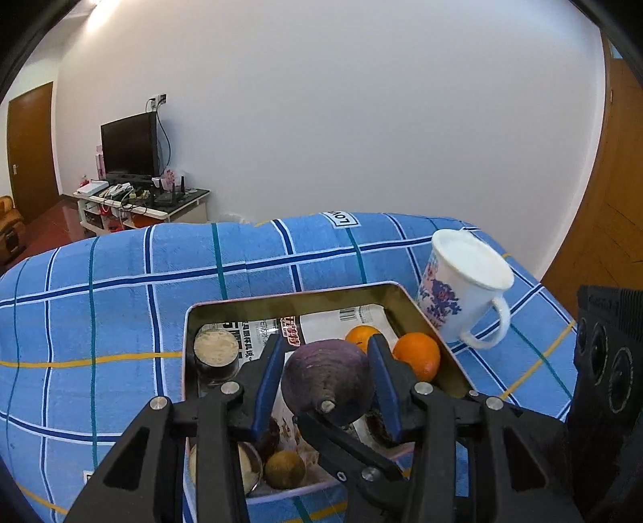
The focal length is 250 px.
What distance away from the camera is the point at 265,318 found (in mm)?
222

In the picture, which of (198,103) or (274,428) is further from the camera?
(198,103)

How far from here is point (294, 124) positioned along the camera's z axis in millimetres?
1016

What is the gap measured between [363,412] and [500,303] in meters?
0.170

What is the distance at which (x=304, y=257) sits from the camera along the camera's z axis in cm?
25.9

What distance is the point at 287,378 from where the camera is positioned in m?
0.114

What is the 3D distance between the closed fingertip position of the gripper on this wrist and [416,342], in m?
0.094

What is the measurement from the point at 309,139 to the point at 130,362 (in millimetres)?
1148

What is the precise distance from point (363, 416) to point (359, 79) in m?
1.177

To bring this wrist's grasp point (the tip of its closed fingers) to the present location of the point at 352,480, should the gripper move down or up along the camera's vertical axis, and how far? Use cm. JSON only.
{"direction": "down", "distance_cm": 4.2}

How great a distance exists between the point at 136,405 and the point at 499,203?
135.8 centimetres

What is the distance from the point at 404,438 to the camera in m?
0.064

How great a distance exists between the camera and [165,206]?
1094 millimetres

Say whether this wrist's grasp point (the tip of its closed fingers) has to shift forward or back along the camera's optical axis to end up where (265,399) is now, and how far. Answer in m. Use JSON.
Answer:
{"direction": "back", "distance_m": 0.051}

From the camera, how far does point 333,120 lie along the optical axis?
0.964m

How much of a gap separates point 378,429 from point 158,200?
1.435 meters

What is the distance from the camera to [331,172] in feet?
3.647

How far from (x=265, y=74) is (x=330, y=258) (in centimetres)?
118.7

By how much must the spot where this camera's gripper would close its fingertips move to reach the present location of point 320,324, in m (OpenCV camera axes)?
(-0.003, 0.011, 0.105)

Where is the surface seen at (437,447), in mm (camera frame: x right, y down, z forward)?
(30, 46, 49)

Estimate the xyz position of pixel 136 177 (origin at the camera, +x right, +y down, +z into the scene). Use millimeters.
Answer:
(-1284, -683, 1232)

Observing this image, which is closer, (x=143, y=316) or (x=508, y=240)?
(x=143, y=316)

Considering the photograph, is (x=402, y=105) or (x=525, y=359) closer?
(x=525, y=359)

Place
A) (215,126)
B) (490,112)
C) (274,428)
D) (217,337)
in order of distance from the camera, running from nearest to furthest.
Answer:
(274,428) < (217,337) < (490,112) < (215,126)

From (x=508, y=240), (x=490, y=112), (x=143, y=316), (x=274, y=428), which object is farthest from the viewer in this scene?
(x=508, y=240)

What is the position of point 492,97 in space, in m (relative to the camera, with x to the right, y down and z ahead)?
(0.738, -0.783, 0.668)

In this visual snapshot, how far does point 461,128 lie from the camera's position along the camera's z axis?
81.1 cm
